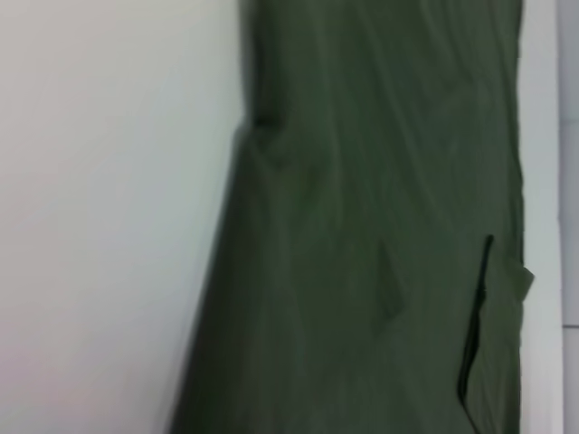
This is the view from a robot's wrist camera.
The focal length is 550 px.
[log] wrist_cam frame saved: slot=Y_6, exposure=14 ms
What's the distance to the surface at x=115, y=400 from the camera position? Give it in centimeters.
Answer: 17.3
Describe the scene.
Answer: A piece of dark green fabric, possibly a garment, lies spread out with soft creases and some folded edges on the right. A pale, blurry surface fills the left side, and a light strip runs along the right edge. The whole view is rather soft and out of focus.
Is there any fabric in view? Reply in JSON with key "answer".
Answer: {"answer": "yes"}
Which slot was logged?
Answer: The logged slot was Y_6.
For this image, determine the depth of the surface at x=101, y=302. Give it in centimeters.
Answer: 17.0
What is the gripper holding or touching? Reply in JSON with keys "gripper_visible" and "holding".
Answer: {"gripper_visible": false, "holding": null}
